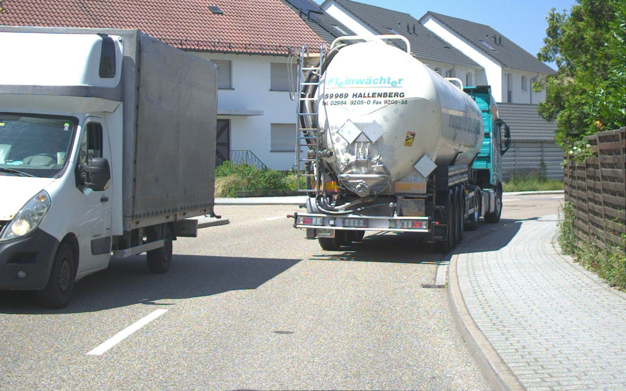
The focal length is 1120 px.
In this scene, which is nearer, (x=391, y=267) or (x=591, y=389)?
(x=591, y=389)

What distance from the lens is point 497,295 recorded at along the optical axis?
13.2m

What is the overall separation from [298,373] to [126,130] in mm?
5920

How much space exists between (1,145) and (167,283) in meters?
2.77

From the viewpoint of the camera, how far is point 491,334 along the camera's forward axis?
1013cm

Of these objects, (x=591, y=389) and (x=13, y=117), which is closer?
(x=591, y=389)

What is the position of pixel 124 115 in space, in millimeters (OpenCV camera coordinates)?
(-2251, -911, 13511)

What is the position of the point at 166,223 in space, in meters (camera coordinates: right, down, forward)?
(-1.93, 0.42, 14.91)

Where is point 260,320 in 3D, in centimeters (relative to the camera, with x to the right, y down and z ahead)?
(-52, 133, 1153)

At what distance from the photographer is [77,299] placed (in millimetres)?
12057

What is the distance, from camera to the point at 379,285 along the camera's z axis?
15270mm

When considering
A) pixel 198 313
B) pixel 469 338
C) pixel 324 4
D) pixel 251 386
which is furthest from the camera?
pixel 324 4

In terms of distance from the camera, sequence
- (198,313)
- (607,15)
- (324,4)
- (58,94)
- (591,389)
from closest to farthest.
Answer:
(591,389)
(198,313)
(58,94)
(607,15)
(324,4)

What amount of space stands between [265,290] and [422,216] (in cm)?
479

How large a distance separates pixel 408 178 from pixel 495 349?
999 centimetres

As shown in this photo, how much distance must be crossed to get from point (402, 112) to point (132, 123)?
6.09 meters

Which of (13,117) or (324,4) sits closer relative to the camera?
(13,117)

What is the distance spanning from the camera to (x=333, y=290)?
14.6 m

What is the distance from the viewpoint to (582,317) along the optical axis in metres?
10.8

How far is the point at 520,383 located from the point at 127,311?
535 centimetres

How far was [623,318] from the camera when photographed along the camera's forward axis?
10.7 m

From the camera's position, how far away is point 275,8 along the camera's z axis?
53957 mm

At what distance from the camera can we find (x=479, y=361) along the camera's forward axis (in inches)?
366
